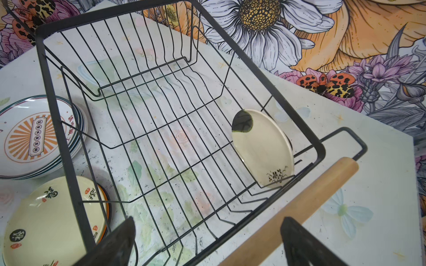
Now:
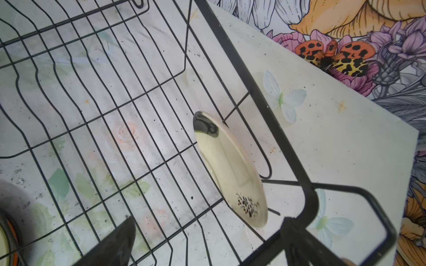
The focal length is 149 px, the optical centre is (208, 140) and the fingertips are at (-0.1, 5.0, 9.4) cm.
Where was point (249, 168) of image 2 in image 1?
[278, 138]
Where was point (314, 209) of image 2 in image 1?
[325, 153]
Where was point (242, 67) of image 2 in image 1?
[268, 81]
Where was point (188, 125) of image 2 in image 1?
[225, 131]
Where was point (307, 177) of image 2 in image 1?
[316, 137]
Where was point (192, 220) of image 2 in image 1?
[234, 198]
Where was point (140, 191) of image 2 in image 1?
[191, 177]
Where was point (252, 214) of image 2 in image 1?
[281, 179]
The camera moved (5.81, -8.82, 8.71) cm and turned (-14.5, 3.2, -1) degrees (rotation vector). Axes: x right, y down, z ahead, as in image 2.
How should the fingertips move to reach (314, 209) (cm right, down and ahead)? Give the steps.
Match in image 1: (325, 153)
Lens distortion: small
Corrected for the turn = (325, 153) rotated by (14.5, -3.2, 1) degrees = (313, 117)
Shift in y = 117 - 209 = -92 px
Pixels from centre = 117 - 140 = -23 px
Depth = (focal length * move down - pixels from centre * move ahead) / shift = (149 * (-8.82) - (-23) * 8.71) / (-92) = (-1314.18 - (-200.33)) / (-92) = -1113.85 / (-92) = 12.1 cm
Right of the camera ≈ 8.6 cm
Down from the camera ≈ 5.2 cm
From the fingertips = (right, down, depth) - fingertips = (8.6, 5.2, 12.1) - (-0.1, 5.0, 9.4) = (8.7, 0.2, 2.7) cm
Between the fingers? no
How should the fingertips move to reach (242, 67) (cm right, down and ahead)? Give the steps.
Match in image 1: (268, 81)
Lens distortion: small, but non-square pixels can throw off triangulation
Estimated depth ≈ 14.4 cm
Right of the camera ≈ 3.2 cm
Down from the camera ≈ -6.6 cm
From the fingertips = (right, down, depth) - fingertips = (3.2, -6.6, 14.4) - (-0.1, 5.0, 9.4) = (3.3, -11.6, 5.0) cm
Between the fingers? no
